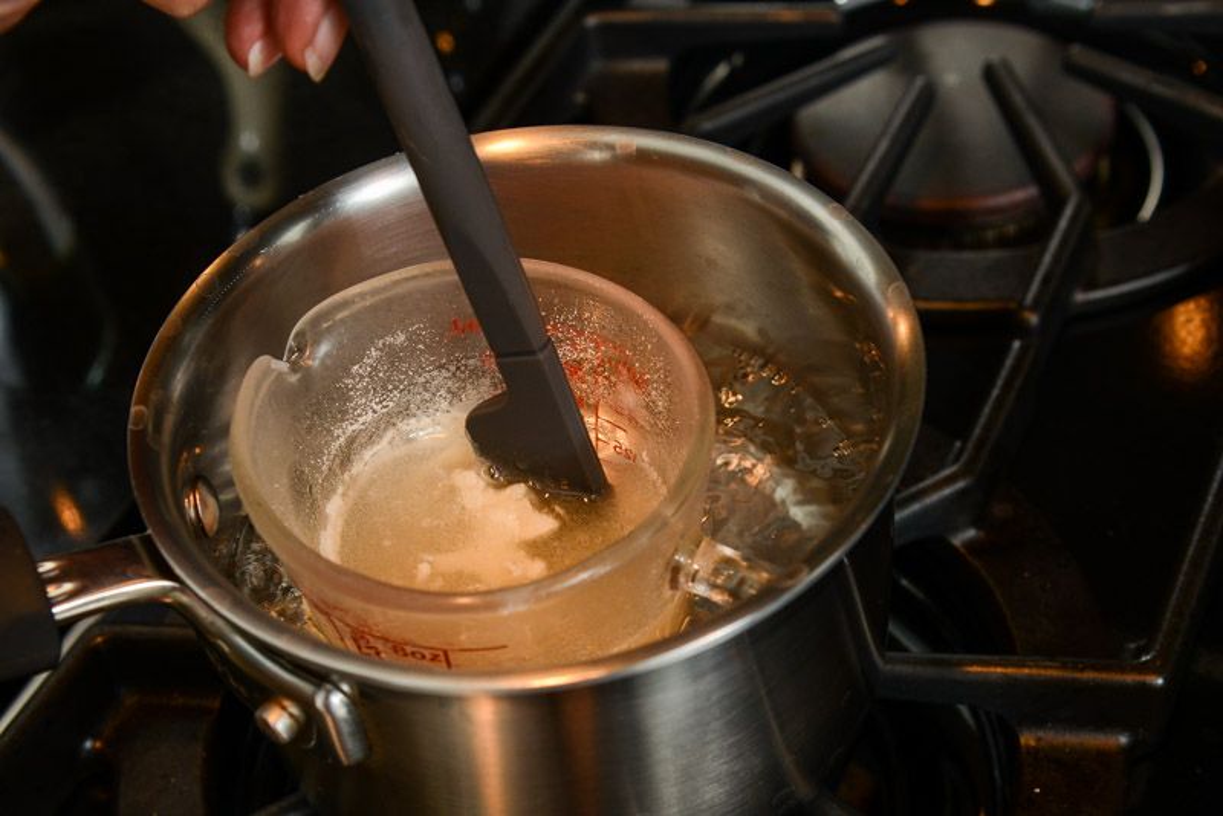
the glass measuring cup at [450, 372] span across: 3.9 inches
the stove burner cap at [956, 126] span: 3.4 inches
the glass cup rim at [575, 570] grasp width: 3.4 inches
